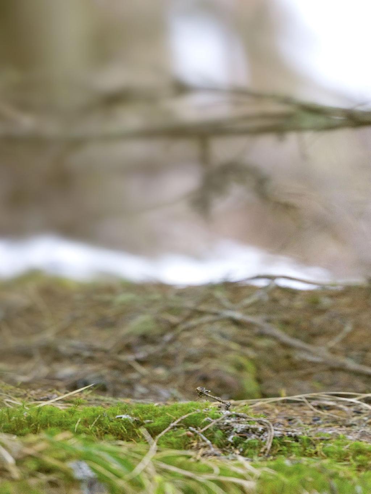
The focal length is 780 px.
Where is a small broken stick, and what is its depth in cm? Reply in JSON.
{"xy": [209, 396], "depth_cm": 82.7}
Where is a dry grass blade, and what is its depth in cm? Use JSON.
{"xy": [155, 447], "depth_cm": 74.1}
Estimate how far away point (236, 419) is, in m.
0.820
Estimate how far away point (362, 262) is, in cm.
109.9
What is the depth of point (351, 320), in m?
1.088
